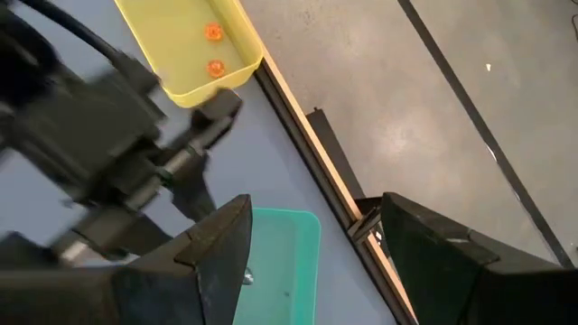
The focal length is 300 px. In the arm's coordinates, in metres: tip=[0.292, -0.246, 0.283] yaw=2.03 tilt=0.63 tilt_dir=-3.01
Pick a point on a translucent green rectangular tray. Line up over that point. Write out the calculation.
Translucent green rectangular tray: pixel (281, 262)
Going straight down, the gripper lands at: (245, 224)
Offset right in the image ≈ 0.050 m
Offset up in the image ≈ -0.048 m
Image right, in the arm's axes = (cos(yaw), sin(yaw)) = (cos(2.03), sin(2.03)) = (-0.443, 0.896)
Image up, in the arm's axes = (-sin(yaw), cos(yaw)) = (-0.896, -0.443)
Move = offset right × image right + offset up × image up = 0.050 × (-0.443, 0.896) + (-0.048) × (-0.896, -0.443) = (0.021, 0.066) m
Goal = tip + move = (0.292, -0.246) + (0.021, 0.066) = (0.313, -0.180) m
Length of the move = √(0.021² + 0.066²) = 0.069 m
Lined up to begin with (within 0.02 m)? 0.069 ≥ 0.02, so no
